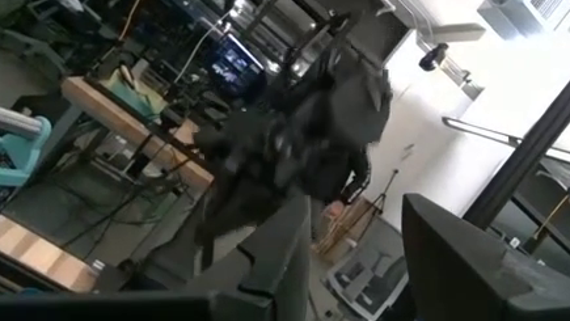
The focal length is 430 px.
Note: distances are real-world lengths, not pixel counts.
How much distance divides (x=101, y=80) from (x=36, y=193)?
2.455ft

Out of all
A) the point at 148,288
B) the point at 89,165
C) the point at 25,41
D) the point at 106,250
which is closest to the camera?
the point at 148,288

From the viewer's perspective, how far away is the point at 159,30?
4248 mm

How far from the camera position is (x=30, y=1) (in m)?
3.94

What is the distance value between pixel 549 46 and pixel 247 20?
2911 mm

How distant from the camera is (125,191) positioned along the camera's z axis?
2830 mm

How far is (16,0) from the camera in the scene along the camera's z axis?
13.054 ft

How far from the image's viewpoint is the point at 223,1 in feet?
14.47

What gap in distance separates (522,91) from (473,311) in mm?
4447

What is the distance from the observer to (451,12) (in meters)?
4.06

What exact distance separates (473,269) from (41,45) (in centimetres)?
462.7

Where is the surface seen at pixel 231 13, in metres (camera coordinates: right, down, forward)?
(-0.554, -1.539, 4.443)

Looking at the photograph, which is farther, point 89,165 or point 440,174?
point 440,174

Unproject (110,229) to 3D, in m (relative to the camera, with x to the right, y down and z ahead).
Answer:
(-0.943, 0.376, 2.420)

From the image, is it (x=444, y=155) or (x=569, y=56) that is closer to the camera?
(x=569, y=56)

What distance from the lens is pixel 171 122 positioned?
6.686ft

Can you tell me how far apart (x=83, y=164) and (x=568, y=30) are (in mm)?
3442

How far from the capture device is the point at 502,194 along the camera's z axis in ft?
2.23

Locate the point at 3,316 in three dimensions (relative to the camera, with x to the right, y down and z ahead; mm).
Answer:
(-23, 13, 38)

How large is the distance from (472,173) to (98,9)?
13.713ft

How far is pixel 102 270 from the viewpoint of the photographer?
786 mm

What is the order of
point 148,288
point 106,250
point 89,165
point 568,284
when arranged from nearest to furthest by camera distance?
point 568,284 < point 148,288 < point 106,250 < point 89,165
